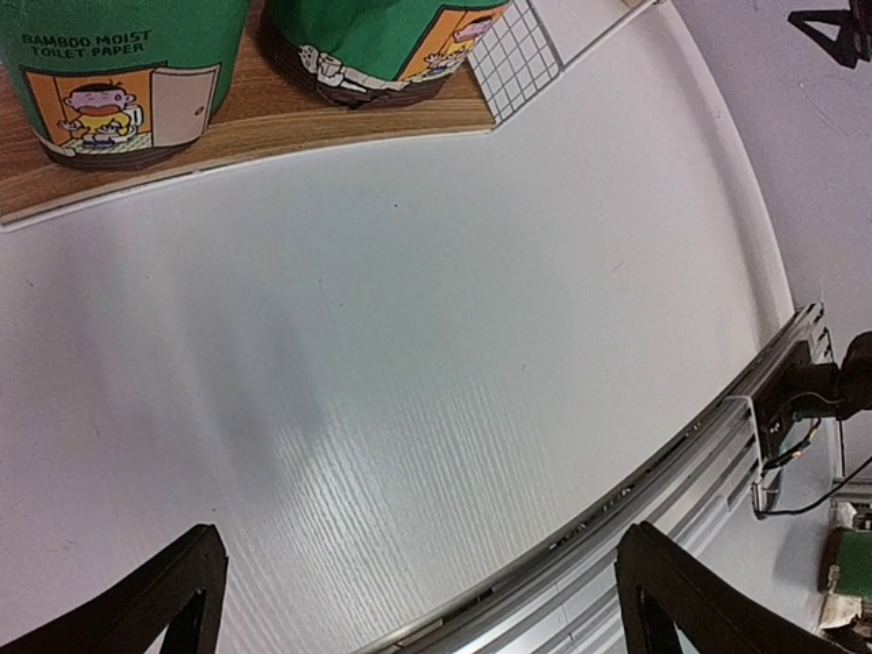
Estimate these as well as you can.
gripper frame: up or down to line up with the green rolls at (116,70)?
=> Up.
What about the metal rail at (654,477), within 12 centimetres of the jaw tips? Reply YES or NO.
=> NO.
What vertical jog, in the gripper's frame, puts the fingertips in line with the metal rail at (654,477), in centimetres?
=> Down: 15.5 centimetres.
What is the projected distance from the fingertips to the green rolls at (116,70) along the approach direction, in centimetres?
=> ~7.5 centimetres.
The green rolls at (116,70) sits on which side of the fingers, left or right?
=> Left.
